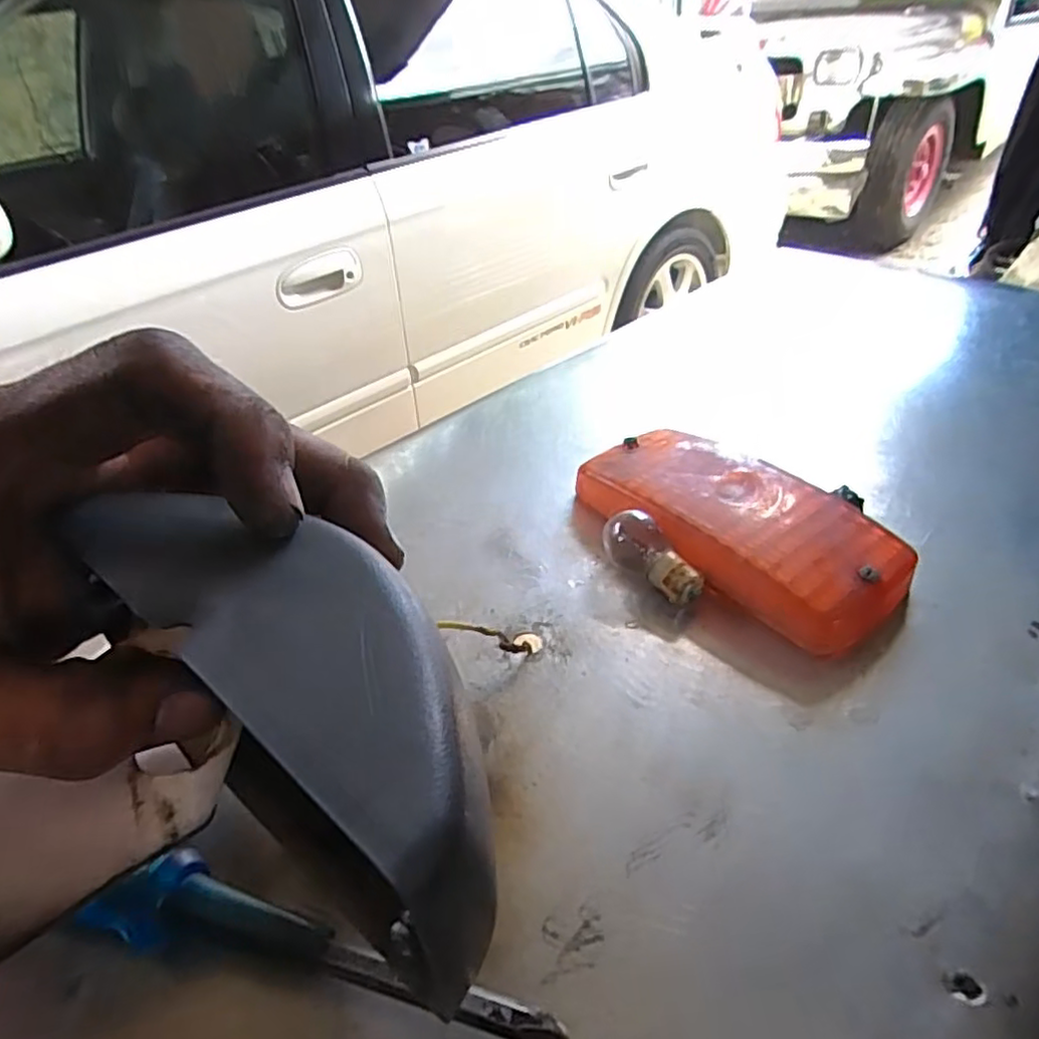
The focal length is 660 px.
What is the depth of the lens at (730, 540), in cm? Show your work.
Edges: (622, 441), (891, 617)
Actual size ≈ 13.3 cm
Apparent size = √((891 − 622)² + (617 − 441)²) = 321 px
Depth = focal length × actual size / apparent size = 660 × 13.3 / 321 = 27.3 cm
